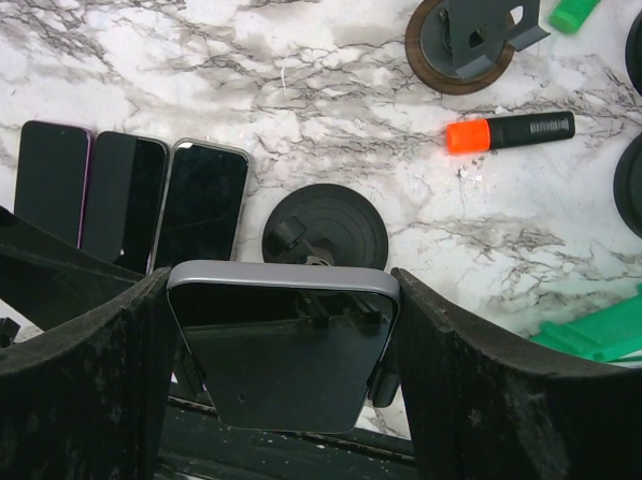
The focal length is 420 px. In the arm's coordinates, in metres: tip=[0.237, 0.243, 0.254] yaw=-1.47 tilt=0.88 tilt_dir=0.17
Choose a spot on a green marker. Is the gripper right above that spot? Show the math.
Green marker: pixel (579, 2)
Where the gripper would land: (284, 280)
Gap right in the image ≈ 0.219 m
Gap up in the image ≈ 0.203 m
Image right, in the arm's axes = (cos(yaw), sin(yaw)) = (cos(-1.47), sin(-1.47)) = (0.101, -0.995)
Image up, in the arm's axes = (-sin(yaw), cos(yaw)) = (0.995, 0.101)
Move = gap right × image right + gap up × image up = 0.219 × (0.101, -0.995) + 0.203 × (0.995, 0.101) = (0.224, -0.197) m
New position = tip + move = (0.237, 0.243) + (0.224, -0.197) = (0.461, 0.046) m
Length of the move = √(0.224² + (-0.197)²) = 0.298 m
Lined up (within 0.02 m)? 0.298 ≥ 0.02, so no
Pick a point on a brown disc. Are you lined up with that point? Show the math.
Brown disc: pixel (446, 85)
Where the gripper would land: (284, 280)
Gap right in the image ≈ 0.114 m
Gap up in the image ≈ 0.141 m
Image right, in the arm's axes = (cos(yaw), sin(yaw)) = (cos(-1.47), sin(-1.47)) = (0.101, -0.995)
Image up, in the arm's axes = (-sin(yaw), cos(yaw)) = (0.995, 0.101)
Move = gap right × image right + gap up × image up = 0.114 × (0.101, -0.995) + 0.141 × (0.995, 0.101) = (0.152, -0.099) m
New position = tip + move = (0.237, 0.243) + (0.152, -0.099) = (0.389, 0.144) m
Length of the move = √(0.152² + (-0.099)²) = 0.181 m
Lined up (within 0.02 m)? 0.181 ≥ 0.02, so no
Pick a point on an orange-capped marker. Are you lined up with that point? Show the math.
Orange-capped marker: pixel (483, 135)
Where the gripper would land: (284, 280)
Gap right in the image ≈ 0.141 m
Gap up in the image ≈ 0.095 m
Image right, in the arm's axes = (cos(yaw), sin(yaw)) = (cos(-1.47), sin(-1.47)) = (0.101, -0.995)
Image up, in the arm's axes = (-sin(yaw), cos(yaw)) = (0.995, 0.101)
Move = gap right × image right + gap up × image up = 0.141 × (0.101, -0.995) + 0.095 × (0.995, 0.101) = (0.109, -0.131) m
New position = tip + move = (0.237, 0.243) + (0.109, -0.131) = (0.346, 0.112) m
Length of the move = √(0.109² + (-0.131)²) = 0.170 m
Lined up (within 0.02 m)? 0.170 ≥ 0.02, so no
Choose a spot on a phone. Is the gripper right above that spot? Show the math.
Phone: pixel (55, 149)
Where the gripper would land: (284, 280)
Gap right in the image ≈ -0.245 m
Gap up in the image ≈ 0.095 m
Image right, in the arm's axes = (cos(yaw), sin(yaw)) = (cos(-1.47), sin(-1.47)) = (0.101, -0.995)
Image up, in the arm's axes = (-sin(yaw), cos(yaw)) = (0.995, 0.101)
Move = gap right × image right + gap up × image up = -0.245 × (0.101, -0.995) + 0.095 × (0.995, 0.101) = (0.070, 0.253) m
New position = tip + move = (0.237, 0.243) + (0.070, 0.253) = (0.307, 0.496) m
Length of the move = √(0.070² + 0.253²) = 0.263 m
Lined up (within 0.02 m)? 0.263 ≥ 0.02, so no
